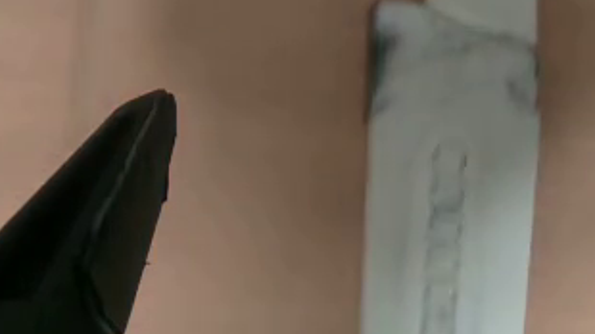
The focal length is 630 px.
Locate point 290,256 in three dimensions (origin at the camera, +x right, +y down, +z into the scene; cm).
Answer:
(-0.1, 2.5, 17.9)

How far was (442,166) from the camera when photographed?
0.159 metres

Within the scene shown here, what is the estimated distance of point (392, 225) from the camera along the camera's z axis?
0.541 feet

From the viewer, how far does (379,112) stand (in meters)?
0.165

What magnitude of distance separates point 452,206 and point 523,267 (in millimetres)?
25

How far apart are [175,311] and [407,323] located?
6.6 centimetres

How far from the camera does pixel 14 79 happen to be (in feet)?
0.621

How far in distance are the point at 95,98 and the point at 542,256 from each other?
0.441ft

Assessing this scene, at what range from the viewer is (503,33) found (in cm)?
15.8

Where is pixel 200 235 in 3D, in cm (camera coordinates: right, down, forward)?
(-2.7, 1.9, 18.2)

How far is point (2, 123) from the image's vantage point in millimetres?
190

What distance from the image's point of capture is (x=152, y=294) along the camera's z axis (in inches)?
7.26

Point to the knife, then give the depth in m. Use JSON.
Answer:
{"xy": [453, 185], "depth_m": 0.159}

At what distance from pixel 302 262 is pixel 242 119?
0.143ft

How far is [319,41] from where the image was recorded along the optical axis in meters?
0.177
